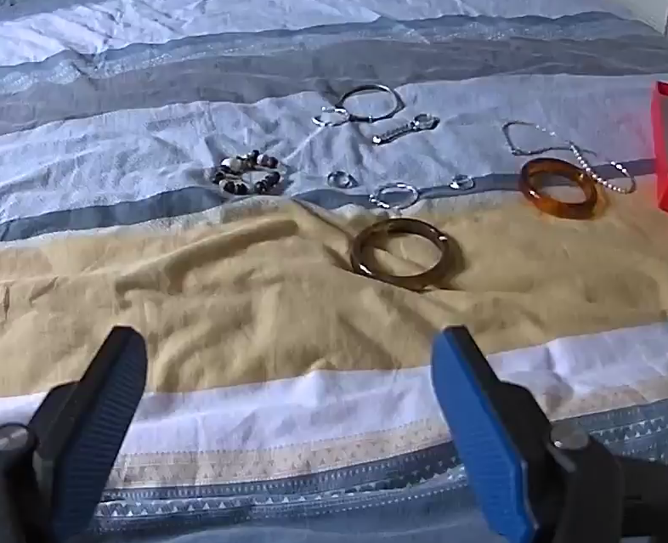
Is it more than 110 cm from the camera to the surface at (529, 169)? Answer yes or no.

No

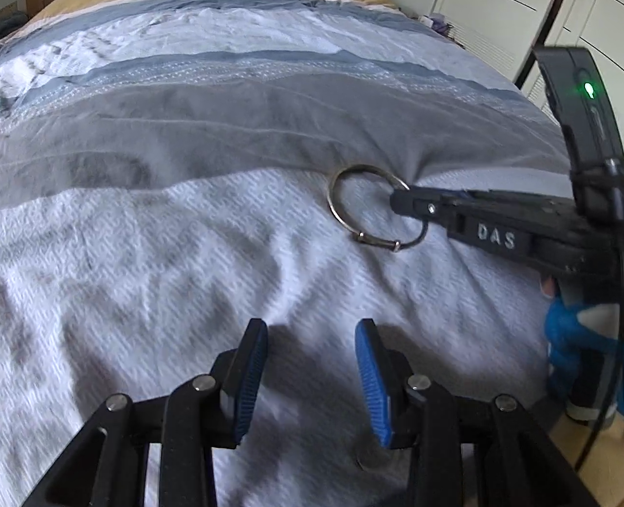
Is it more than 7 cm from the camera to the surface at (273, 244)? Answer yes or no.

Yes

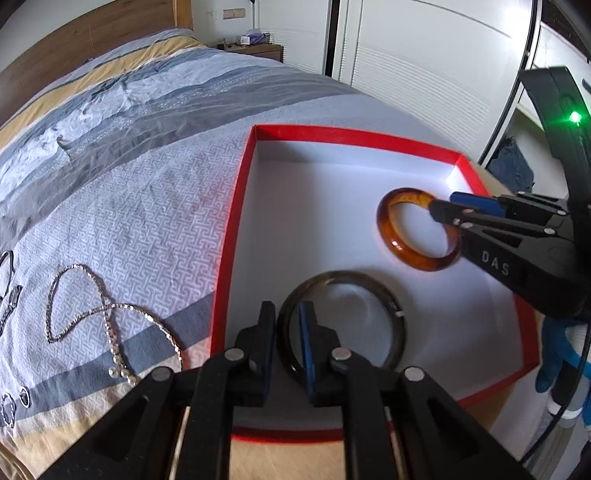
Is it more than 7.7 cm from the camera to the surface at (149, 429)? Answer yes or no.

No

